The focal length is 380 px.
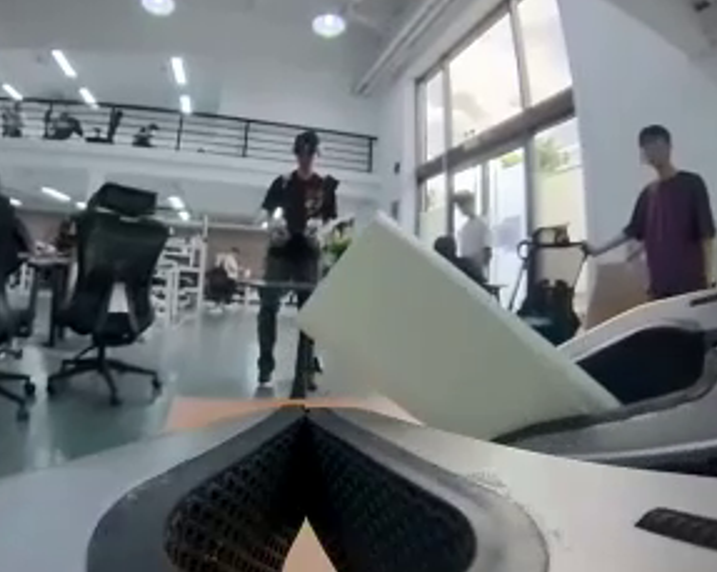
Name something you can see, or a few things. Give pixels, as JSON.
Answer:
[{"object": "slab", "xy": [450, 335]}]

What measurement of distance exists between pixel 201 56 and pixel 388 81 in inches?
129.91

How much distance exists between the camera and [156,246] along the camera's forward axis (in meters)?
1.835

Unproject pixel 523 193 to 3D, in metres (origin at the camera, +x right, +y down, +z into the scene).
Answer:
(1.915, -1.009, 4.169)

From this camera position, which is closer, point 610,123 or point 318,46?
point 610,123

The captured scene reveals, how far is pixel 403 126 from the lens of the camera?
19.222ft

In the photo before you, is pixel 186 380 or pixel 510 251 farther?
pixel 510 251

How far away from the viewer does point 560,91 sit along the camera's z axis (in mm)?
3473

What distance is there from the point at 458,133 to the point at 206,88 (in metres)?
4.277

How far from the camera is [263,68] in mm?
5788

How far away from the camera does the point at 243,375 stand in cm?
265.0

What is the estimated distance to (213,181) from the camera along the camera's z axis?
5422 millimetres

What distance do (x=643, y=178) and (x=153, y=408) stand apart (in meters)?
3.679

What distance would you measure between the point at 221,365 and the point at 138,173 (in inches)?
159.12

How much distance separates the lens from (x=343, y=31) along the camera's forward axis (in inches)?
207.13

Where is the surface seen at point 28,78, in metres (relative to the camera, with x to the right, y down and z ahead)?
(-5.988, -3.667, 4.604)

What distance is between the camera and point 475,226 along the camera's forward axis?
340.9 cm

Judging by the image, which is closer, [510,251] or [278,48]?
[510,251]
